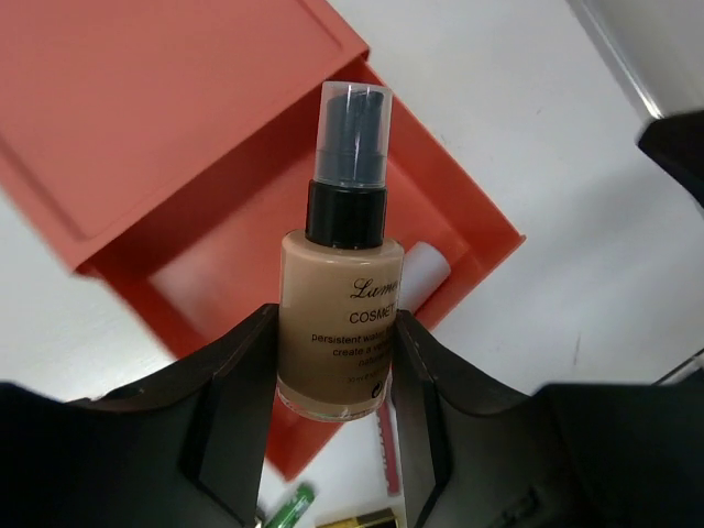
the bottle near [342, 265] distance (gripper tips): 37 mm.
